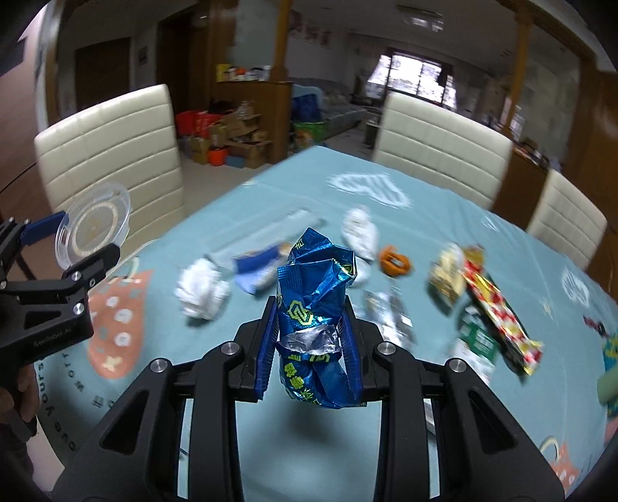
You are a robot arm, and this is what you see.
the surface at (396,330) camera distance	21 centimetres
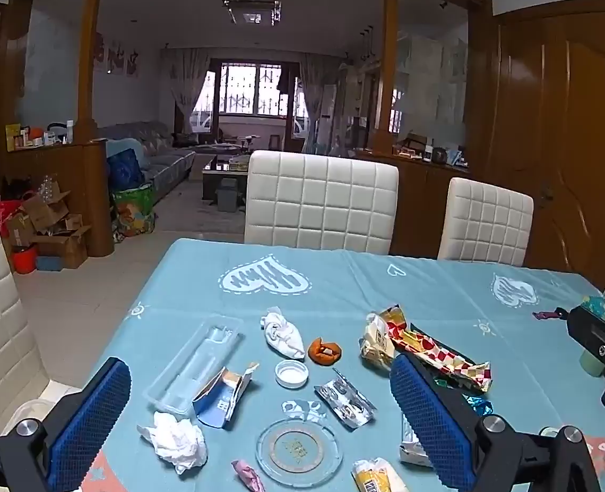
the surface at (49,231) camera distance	181 centimetres
